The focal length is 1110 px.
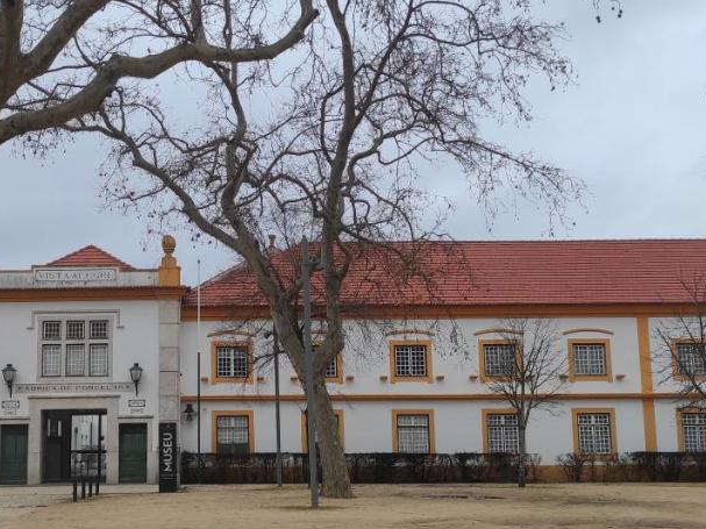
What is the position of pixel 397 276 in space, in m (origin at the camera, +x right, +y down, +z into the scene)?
(1.01, 0.27, 26.24)

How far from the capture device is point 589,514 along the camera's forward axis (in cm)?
1969

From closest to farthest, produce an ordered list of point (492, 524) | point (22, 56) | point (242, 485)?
point (22, 56), point (492, 524), point (242, 485)

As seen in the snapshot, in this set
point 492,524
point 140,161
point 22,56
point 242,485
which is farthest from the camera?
point 242,485

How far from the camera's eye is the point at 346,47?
23.7 m

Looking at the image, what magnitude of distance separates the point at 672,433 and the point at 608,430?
210 centimetres

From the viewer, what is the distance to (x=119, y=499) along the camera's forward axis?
2601cm

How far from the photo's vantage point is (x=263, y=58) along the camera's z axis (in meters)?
13.2

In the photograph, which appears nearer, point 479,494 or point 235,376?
point 479,494

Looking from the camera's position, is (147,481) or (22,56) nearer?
(22,56)

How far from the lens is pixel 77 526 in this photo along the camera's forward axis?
57.8 feet

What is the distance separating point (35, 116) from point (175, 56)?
1.69 meters

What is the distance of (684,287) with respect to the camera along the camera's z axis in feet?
132

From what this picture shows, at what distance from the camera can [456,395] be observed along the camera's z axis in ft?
127

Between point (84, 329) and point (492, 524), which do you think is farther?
point (84, 329)

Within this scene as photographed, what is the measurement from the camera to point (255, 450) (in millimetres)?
37587

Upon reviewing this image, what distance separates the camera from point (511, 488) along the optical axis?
3069cm

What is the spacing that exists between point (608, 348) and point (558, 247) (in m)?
5.73

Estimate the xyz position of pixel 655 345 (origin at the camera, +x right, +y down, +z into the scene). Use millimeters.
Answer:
(10377, 2824, 39654)

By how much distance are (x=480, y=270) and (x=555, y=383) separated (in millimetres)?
5283

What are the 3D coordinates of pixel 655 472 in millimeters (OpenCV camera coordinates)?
(9720, 6750, 37075)

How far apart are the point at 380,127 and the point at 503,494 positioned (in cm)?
935

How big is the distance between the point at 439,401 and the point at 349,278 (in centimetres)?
603
